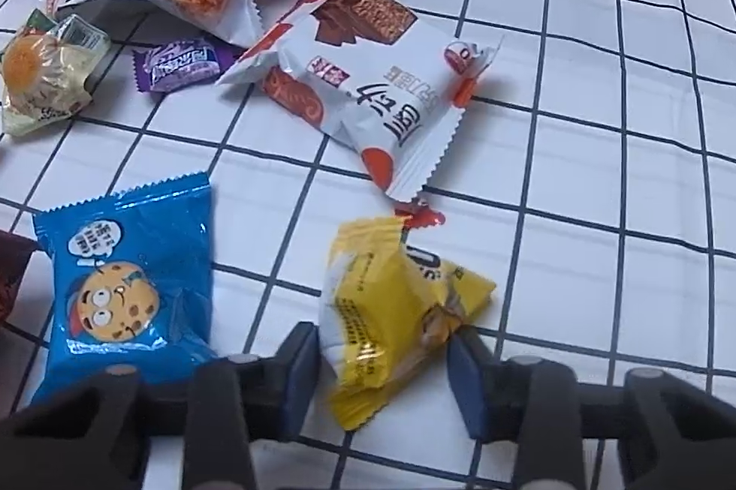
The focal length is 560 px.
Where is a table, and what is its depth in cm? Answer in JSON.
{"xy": [662, 70], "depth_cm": 23.3}
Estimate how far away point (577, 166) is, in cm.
20.5
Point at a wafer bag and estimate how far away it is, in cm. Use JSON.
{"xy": [384, 85], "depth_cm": 18.9}
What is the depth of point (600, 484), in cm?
13.4
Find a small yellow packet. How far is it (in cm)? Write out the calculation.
Location: (399, 302)
Endpoints: (328, 258), (427, 362)
Apparent size = sqrt((427 - 328)^2 + (362 - 258)^2) = 144 px
Physical size ≈ 3.7 cm
Depth = focal length * physical size / apparent size = 560 * 3.7 / 144 = 14.4 cm
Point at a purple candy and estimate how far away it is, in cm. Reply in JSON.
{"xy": [181, 62], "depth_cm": 21.9}
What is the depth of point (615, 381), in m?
0.163
